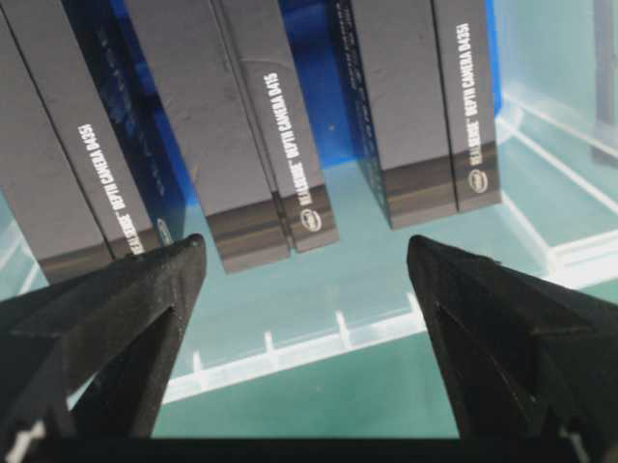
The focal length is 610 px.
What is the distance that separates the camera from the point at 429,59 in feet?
0.80

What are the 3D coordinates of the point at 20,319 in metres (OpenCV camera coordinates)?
(-0.046, 0.015, 0.101)

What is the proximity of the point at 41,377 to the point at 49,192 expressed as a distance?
0.18 metres

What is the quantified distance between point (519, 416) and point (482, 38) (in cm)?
16.9

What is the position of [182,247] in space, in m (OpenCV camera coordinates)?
(-0.029, 0.005, 0.152)

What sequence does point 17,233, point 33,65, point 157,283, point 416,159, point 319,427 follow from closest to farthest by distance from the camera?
point 157,283 < point 33,65 < point 416,159 < point 17,233 < point 319,427

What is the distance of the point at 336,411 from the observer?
1.550 feet

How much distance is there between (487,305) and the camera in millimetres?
110

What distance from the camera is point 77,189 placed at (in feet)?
0.84

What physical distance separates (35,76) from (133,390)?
156mm

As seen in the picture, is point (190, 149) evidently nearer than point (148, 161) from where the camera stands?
Yes

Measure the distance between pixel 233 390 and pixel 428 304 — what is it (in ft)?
1.08

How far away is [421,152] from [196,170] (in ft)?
0.31

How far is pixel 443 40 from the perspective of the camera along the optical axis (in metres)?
0.24

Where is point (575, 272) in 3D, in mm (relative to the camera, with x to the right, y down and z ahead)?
(115, 19, 256)

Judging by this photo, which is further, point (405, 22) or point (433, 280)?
point (405, 22)

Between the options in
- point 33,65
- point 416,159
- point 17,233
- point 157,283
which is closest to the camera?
point 157,283

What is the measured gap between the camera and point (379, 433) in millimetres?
489

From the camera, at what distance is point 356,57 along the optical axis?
0.832 feet

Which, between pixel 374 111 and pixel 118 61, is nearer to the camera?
pixel 374 111

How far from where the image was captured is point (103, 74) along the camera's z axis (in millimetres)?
255

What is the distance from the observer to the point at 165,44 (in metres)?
0.23

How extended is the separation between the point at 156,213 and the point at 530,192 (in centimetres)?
18.1
